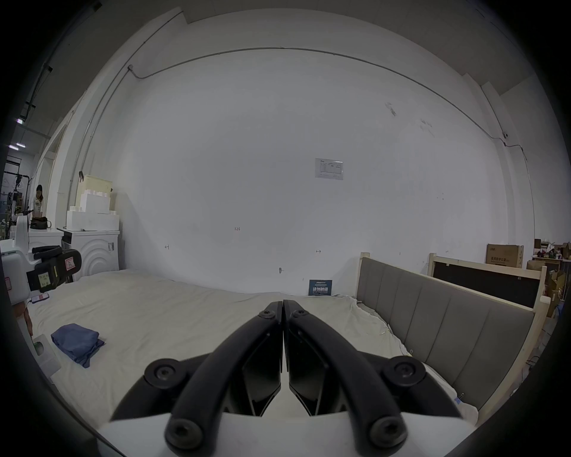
(1) Camera-to-pixel 354,242 range (m)? Roughly is fine.
Solution: 1.2 meters
(2) Roughly how far is pixel 429,289 from pixel 354,242 in the actual scene (m)? Roughly is fine.
Solution: 0.8 meters
(3) How far is pixel 356,245 from me, looking through this camera (m)? Roughly is fine.
Solution: 1.2 meters
(4) If you stretched a string from pixel 209,241 straight to pixel 375,92, how long would it be (m)? Roughly is fine.
Solution: 2.2 meters
